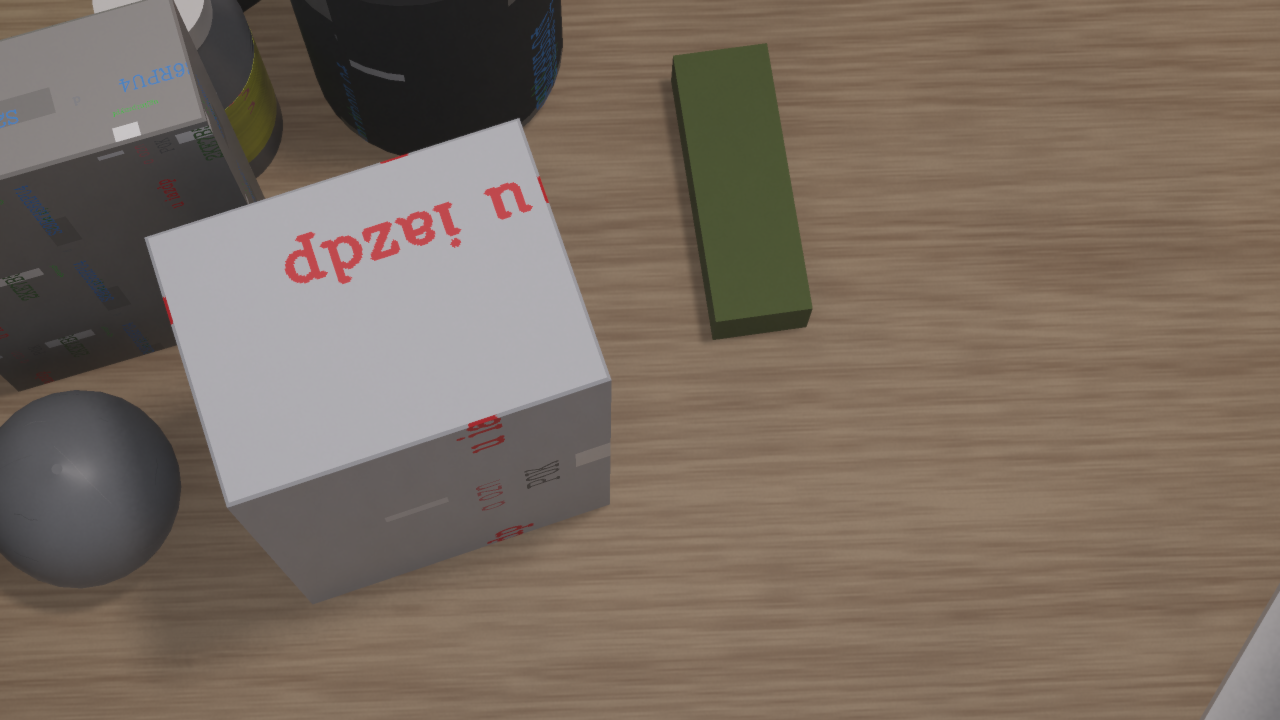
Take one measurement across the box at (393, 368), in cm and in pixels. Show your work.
Physical size ≈ 9.3 cm
Edge pixels: (203, 429), (585, 307)
Size in pixels = sqrt((585 - 203)^2 + (429 - 307)^2) = 401 px
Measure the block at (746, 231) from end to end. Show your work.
Physical size ≈ 8.8 cm
Edge pixels: (718, 49), (763, 332)
Size in pixels = sqrt((763 - 718)^2 + (332 - 49)^2) = 287 px
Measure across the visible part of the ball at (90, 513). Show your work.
Physical size ≈ 5.5 cm
Edge pixels: (90, 391), (90, 586)
Size in pixels = 586 - 391 = 195 px
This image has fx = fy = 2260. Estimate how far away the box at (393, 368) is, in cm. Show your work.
Distance = focal length * physical size / size in pixels = 2260 * 9.3 / 401 = 52.4 cm
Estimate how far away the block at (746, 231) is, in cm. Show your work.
Distance = focal length * physical size / size in pixels = 2260 * 8.8 / 287 = 69.3 cm
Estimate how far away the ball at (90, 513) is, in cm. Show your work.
Distance = focal length * physical size / size in pixels = 2260 * 5.5 / 195 = 63.7 cm
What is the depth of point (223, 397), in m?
0.523
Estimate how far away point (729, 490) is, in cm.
68.1
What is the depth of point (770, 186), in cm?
68.2
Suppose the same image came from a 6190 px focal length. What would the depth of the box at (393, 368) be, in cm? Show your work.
Distance = focal length * physical size / size in pixels = 6190 * 9.3 / 401 = 143.6 cm
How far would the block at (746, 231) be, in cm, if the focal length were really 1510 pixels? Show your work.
Distance = focal length * physical size / size in pixels = 1510 * 8.8 / 287 = 46.3 cm
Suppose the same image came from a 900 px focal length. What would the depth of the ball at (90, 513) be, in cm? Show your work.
Distance = focal length * physical size / size in pixels = 900 * 5.5 / 195 = 25.4 cm
